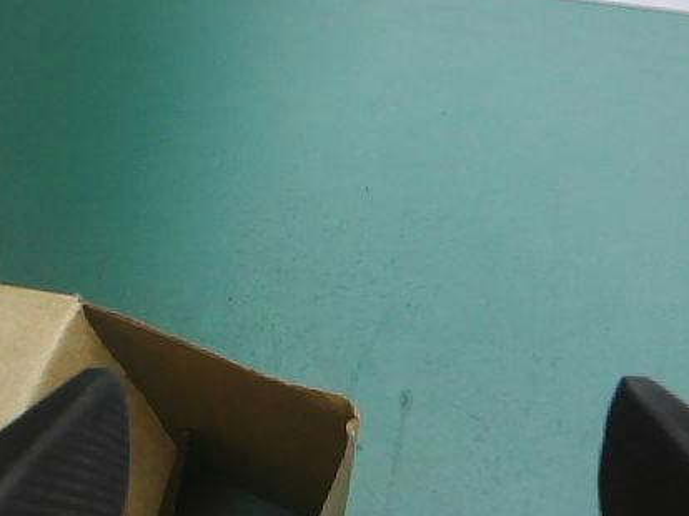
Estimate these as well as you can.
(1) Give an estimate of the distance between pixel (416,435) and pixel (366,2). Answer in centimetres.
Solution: 34.0 cm.
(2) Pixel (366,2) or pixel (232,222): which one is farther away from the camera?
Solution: Pixel (366,2).
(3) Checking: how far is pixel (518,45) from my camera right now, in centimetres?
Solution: 60.9 cm.
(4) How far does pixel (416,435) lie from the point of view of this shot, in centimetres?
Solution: 45.2 cm.
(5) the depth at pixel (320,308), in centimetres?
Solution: 48.7 cm.
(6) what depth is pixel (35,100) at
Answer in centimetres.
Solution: 55.7 cm.
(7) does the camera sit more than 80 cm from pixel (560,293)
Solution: Nope.
